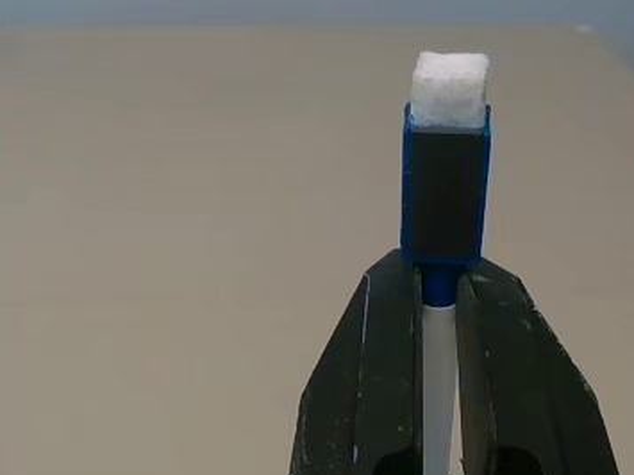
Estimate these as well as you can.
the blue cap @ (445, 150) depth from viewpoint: 10.9 cm
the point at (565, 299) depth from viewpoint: 44.8 cm
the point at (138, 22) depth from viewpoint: 134.0 cm
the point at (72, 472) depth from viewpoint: 34.8 cm
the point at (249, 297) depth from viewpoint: 45.9 cm
